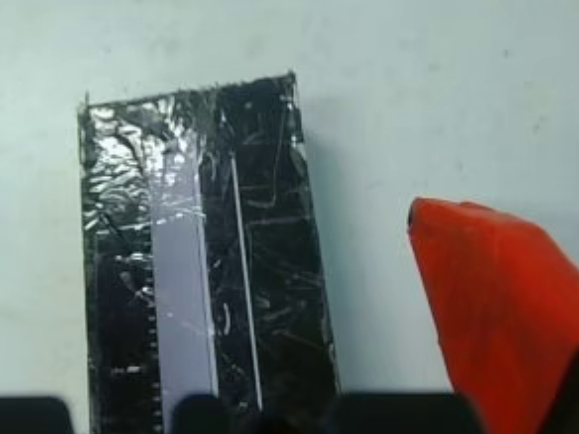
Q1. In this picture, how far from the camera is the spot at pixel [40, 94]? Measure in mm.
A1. Somewhere near 177 millimeters.

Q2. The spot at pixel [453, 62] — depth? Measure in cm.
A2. Approximately 17.8 centimeters.

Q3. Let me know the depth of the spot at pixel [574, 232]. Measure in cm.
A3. That's 16.3 centimeters.

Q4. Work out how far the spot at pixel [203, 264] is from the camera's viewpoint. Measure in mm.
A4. It's roughly 135 millimeters from the lens.

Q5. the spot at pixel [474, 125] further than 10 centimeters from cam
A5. Yes

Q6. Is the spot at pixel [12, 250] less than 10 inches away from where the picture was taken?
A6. Yes

